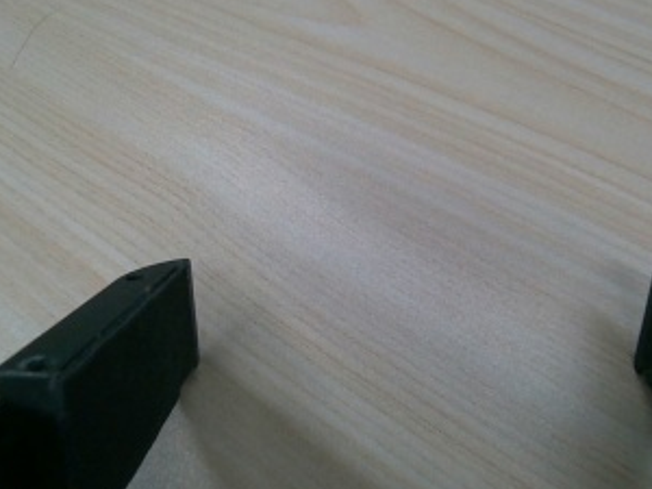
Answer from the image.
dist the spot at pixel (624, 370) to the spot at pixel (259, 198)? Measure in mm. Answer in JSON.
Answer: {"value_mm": 91}
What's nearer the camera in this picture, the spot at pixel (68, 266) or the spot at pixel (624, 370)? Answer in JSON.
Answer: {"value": "spot at pixel (624, 370)"}
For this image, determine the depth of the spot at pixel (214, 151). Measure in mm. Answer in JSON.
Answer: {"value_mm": 127}
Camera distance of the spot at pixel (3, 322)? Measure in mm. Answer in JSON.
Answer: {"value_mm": 110}
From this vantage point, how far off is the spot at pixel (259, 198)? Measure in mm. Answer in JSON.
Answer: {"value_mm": 119}
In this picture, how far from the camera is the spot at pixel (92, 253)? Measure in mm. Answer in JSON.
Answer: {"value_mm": 116}
